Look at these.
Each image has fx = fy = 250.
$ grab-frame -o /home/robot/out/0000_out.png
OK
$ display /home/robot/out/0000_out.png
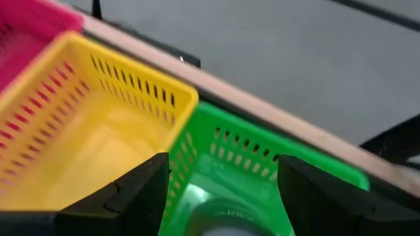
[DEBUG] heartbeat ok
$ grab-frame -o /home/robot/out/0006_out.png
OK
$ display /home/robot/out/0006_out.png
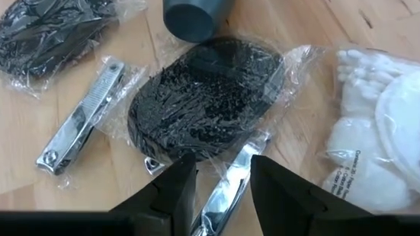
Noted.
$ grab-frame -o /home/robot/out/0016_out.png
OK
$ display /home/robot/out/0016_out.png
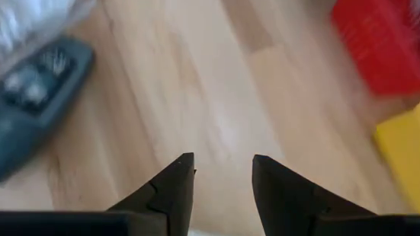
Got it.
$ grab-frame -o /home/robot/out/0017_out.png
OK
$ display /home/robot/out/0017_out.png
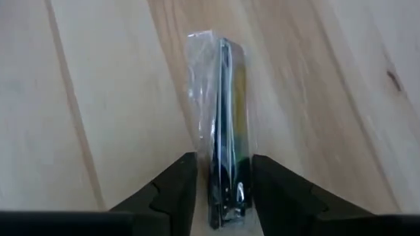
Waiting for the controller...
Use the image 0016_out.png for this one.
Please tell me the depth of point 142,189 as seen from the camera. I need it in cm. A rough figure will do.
Roughly 7 cm from the viewpoint.

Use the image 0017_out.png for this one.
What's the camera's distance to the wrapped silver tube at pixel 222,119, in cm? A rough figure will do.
That's 9 cm.

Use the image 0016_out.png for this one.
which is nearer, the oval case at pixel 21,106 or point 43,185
The oval case at pixel 21,106, I think.

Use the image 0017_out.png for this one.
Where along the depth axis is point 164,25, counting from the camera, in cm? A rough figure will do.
Roughly 9 cm.

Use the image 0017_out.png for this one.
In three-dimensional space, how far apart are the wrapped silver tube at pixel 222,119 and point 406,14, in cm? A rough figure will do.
About 9 cm apart.

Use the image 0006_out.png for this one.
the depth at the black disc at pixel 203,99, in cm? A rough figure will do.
Close to 13 cm.

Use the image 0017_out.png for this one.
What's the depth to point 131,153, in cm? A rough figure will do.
Its depth is about 9 cm.

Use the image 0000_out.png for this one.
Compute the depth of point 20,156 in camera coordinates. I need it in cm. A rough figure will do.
It's 18 cm away.

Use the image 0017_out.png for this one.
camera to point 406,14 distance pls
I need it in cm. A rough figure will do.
11 cm from the camera.

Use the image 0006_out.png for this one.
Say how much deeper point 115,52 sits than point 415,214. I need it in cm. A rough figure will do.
Point 115,52 is farther by 6 cm.

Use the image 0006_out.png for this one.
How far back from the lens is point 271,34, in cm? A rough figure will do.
Point 271,34 sits about 17 cm away.

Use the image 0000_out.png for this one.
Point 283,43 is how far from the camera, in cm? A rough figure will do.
The camera is 136 cm from point 283,43.

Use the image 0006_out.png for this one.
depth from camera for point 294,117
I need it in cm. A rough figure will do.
About 15 cm from the camera.

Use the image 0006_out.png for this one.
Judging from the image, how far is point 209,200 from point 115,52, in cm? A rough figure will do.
About 12 cm, straight-line.

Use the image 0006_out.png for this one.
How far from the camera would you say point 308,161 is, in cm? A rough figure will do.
Roughly 14 cm from the viewpoint.

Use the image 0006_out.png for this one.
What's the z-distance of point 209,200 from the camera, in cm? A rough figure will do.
Its depth is about 13 cm.

